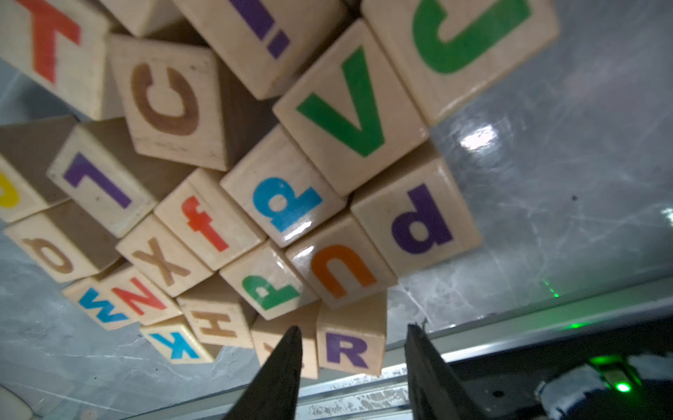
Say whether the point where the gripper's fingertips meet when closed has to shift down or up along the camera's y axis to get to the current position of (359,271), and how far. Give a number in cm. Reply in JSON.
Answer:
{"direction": "up", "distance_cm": 2.9}

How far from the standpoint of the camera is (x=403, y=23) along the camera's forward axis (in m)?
0.049

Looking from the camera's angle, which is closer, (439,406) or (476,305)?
(439,406)

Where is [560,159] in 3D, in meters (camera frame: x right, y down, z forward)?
(0.075, -0.015, 0.083)

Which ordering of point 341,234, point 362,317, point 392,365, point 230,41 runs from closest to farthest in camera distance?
point 230,41, point 341,234, point 362,317, point 392,365

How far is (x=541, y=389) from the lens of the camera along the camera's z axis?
117 mm

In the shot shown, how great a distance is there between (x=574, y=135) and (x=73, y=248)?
0.195 m

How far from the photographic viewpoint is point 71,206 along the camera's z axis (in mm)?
96

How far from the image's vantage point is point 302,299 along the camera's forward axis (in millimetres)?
92

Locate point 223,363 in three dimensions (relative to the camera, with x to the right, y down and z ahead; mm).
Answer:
(-96, 115, 184)

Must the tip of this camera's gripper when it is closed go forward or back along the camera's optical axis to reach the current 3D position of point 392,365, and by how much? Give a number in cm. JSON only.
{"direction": "forward", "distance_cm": 5.5}

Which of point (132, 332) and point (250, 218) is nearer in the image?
point (250, 218)

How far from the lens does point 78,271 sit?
0.338 feet

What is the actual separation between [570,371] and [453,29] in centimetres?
15.1

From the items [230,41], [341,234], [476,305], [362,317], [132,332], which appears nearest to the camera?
[230,41]

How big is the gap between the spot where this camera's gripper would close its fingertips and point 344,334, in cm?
0.2

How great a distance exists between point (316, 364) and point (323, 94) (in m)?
0.108

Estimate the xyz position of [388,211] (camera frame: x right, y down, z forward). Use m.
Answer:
(0.012, 0.002, 0.069)

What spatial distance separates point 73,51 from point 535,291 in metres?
0.184

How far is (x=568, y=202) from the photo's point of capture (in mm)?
89

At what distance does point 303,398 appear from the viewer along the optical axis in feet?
0.629

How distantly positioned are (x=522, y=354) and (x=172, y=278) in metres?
0.172

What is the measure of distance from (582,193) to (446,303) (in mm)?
71

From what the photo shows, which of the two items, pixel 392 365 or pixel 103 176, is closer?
pixel 103 176

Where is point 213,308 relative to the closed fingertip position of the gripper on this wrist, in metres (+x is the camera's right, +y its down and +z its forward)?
(-0.058, -0.008, 0.007)

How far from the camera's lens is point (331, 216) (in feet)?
0.256

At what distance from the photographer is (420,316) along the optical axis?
0.128m
